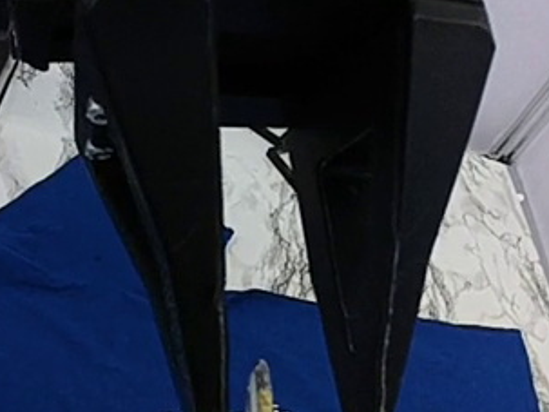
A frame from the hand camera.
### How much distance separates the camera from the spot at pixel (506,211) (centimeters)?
84.4

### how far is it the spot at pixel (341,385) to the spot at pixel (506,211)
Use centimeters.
78.5

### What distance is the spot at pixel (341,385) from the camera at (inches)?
4.9

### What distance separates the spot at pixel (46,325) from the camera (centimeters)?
46.9

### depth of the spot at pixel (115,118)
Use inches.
3.5

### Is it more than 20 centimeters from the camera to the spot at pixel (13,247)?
yes

